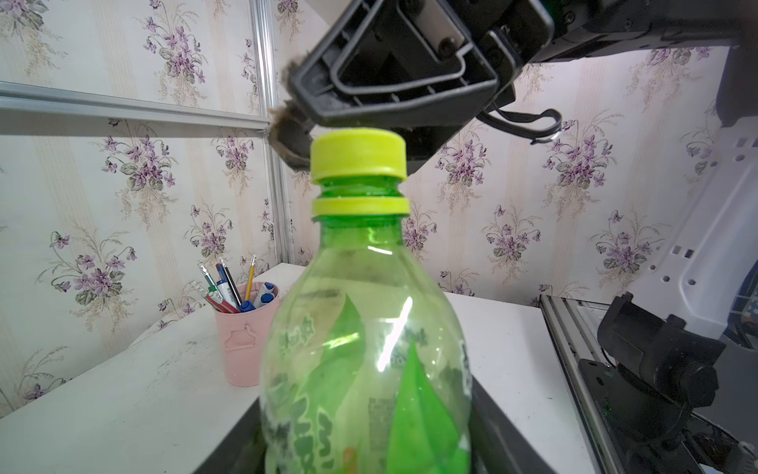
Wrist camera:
The side of the image the yellow-green cap at (357, 153) must move toward to reach the pink pen cup at (241, 339) is the left.
Gripper direction (vertical, image) to get closer to the yellow-green cap at (357, 153): up.
the on-screen vertical direction for getting the pink pen cup at (241, 339) to the yellow-green cap at (357, 153) is up
